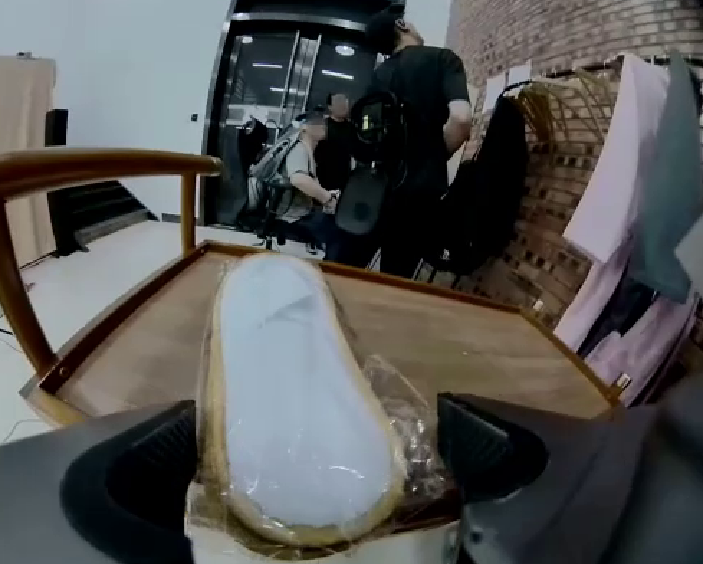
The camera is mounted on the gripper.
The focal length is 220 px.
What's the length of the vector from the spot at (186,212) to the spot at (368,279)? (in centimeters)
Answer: Roughly 28.3 cm.
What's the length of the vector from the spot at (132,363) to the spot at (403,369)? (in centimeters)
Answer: Roughly 21.7 cm.
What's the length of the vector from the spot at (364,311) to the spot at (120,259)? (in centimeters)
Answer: Roughly 220.2 cm.
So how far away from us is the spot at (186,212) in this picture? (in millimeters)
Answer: Roughly 235 mm.
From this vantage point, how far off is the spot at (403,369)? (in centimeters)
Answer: Roughly 18.6 cm.
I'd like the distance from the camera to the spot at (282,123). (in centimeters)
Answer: Roughly 214.9 cm.
